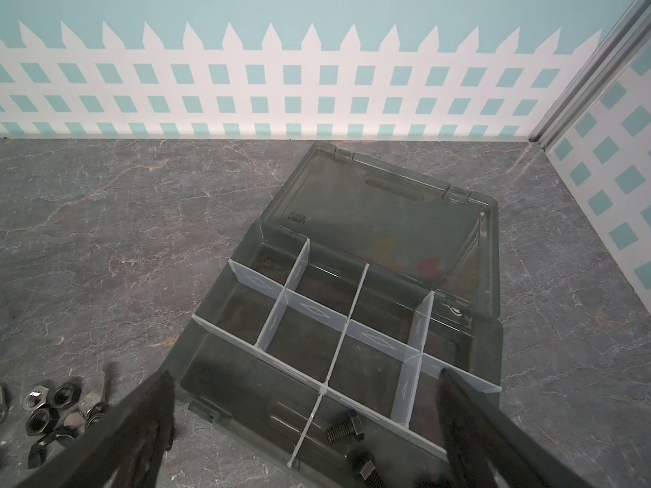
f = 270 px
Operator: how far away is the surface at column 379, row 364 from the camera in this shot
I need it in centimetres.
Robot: 31.6 centimetres
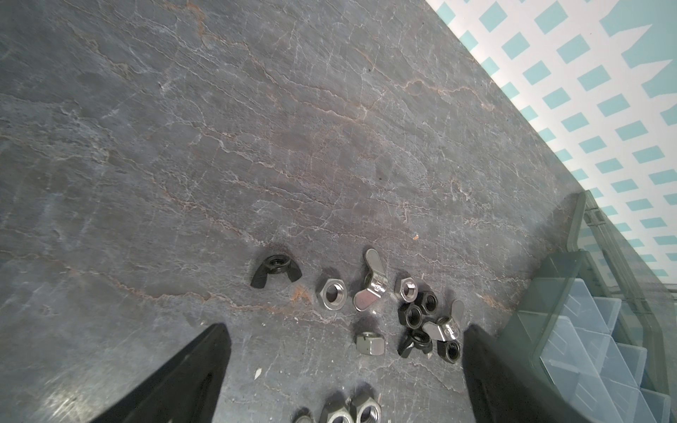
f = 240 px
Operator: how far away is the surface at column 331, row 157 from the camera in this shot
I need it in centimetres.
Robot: 24.0 centimetres
